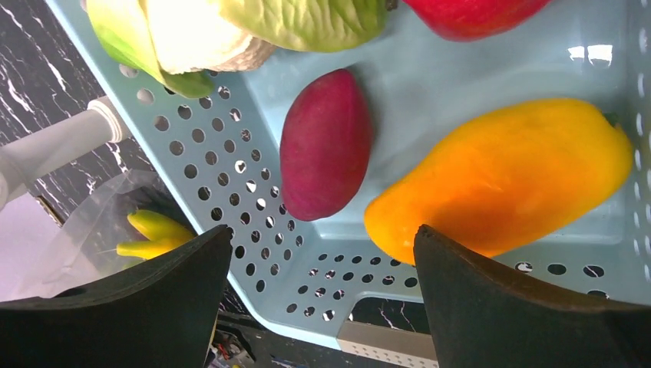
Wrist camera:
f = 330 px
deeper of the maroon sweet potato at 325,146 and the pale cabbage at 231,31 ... The maroon sweet potato
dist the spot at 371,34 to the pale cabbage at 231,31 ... 5.6 centimeters
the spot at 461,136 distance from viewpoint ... 14.4 centimeters
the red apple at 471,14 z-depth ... 8.8 centimeters
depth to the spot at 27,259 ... 62.0 centimeters
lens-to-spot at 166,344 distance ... 8.8 centimeters
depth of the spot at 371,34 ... 13.5 centimeters
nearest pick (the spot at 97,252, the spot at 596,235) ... The spot at 596,235
